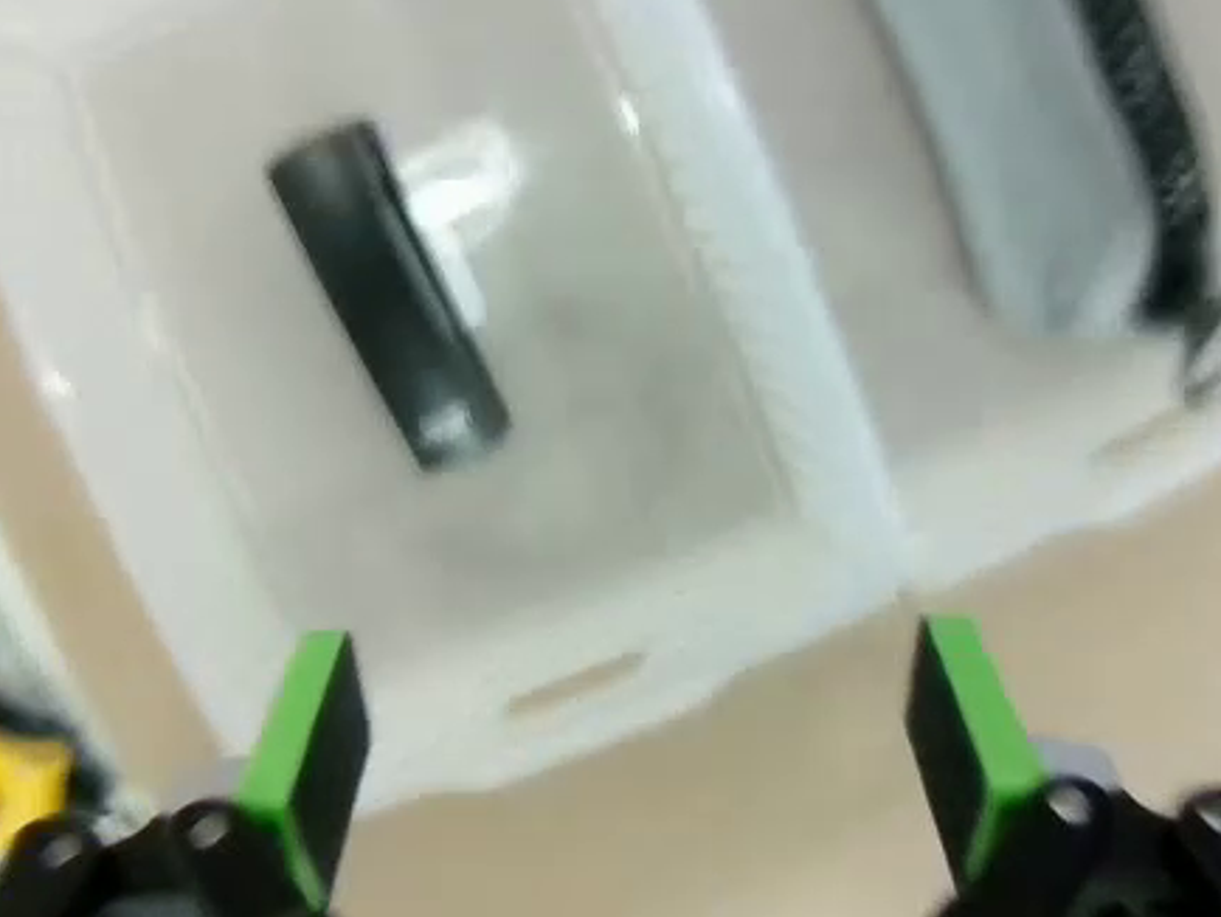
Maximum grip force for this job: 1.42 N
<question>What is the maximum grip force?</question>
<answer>1.42 N</answer>
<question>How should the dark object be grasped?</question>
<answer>Across its narrow width, near the middle.</answer>
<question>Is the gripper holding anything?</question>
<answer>No, its jaws are empty.</answer>
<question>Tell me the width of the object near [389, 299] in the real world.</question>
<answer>About 3.4 centimeters.</answer>
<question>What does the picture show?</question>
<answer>A gripper with green-edged black fingers is over white bins on a tan surface, with a dark elongated object in one bin and a grey item with a black strip in the other.</answer>
